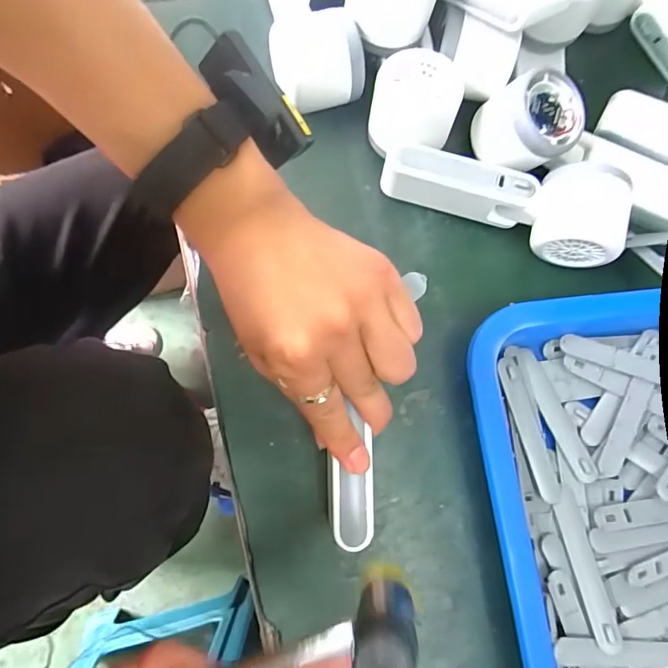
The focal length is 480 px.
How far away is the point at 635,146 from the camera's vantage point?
353mm

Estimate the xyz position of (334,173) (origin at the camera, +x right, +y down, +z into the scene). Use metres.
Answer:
(0.000, -0.119, 0.352)

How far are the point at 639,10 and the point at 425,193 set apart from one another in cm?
22.1

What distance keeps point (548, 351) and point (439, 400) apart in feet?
0.276

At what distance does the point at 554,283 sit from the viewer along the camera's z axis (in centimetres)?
33.7

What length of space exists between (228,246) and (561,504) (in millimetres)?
258

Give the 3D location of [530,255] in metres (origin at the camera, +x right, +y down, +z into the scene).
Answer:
(0.142, -0.057, 0.345)

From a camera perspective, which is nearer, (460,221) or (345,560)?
(345,560)

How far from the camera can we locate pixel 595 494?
1.023 ft

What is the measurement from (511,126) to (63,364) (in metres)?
0.300

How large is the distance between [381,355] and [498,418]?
0.121 m

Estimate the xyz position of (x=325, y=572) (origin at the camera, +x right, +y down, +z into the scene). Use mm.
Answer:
(-5, 147, 294)

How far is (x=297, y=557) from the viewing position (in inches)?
11.68

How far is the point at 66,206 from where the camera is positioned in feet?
1.667

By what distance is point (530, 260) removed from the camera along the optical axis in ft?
1.130

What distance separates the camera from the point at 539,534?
30.0 centimetres

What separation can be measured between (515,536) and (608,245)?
19.6cm

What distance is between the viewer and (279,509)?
305 mm

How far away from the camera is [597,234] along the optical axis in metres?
0.312

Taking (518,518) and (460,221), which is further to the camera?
(460,221)
